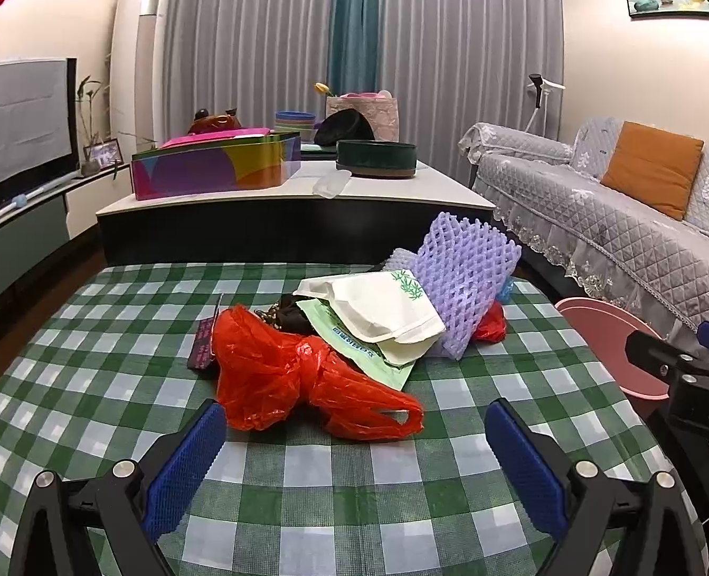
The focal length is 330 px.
- Camera-to-point at (x=418, y=117) range?
- Its depth is about 6.6 ft.
- What is the depth value of the point at (x=422, y=491)?
- Estimated at 0.6 ft.
- ok so the point at (x=510, y=197) and the point at (x=632, y=257), which one is further away from the camera in this shot
- The point at (x=510, y=197) is further away.
- distance camera the point at (x=120, y=191)
- About 4.6 ft from the camera.
- Of the two, the point at (x=466, y=301) and the point at (x=447, y=139), which is closest to the camera?
- I'd say the point at (x=466, y=301).
- Please compute the straight-line distance between the point at (x=466, y=301) and the point at (x=120, y=191).
- Close to 6.1 ft.
- Measure the point at (x=510, y=197) to the point at (x=447, y=139), straight line.
- It's about 3.4 ft.
